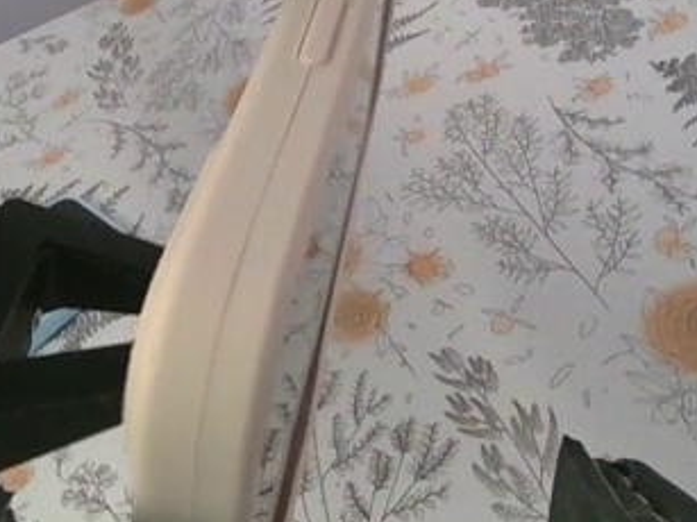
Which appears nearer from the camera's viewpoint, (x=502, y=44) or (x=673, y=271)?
(x=673, y=271)

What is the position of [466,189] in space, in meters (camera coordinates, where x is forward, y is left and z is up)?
(0.462, -0.054, 0.034)

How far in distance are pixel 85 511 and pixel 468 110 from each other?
0.872ft

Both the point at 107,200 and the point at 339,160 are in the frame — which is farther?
the point at 107,200

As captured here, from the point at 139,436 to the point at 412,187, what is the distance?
0.39m

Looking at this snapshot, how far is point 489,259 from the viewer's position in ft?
1.41

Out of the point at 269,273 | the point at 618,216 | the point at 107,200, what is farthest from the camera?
the point at 107,200

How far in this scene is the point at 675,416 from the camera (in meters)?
0.36

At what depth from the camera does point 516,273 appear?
420 mm

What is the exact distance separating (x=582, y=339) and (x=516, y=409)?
0.04 m

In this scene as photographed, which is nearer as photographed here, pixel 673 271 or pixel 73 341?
pixel 673 271

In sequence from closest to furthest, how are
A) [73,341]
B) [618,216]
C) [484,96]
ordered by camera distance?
[618,216] → [73,341] → [484,96]

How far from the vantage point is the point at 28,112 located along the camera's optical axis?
24.48 inches

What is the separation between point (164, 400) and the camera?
8.4 cm

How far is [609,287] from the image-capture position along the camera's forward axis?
15.82 inches

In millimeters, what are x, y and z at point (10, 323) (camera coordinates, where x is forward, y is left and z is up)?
(179, 63, -11)

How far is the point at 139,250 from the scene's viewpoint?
7.71 inches

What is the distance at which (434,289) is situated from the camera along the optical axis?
0.43 m

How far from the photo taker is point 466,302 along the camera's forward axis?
416 mm

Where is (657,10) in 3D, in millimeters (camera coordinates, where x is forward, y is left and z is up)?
(510, -160, 132)

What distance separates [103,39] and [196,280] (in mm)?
613

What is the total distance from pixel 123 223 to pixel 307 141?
0.43 metres

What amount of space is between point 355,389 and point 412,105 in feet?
0.58
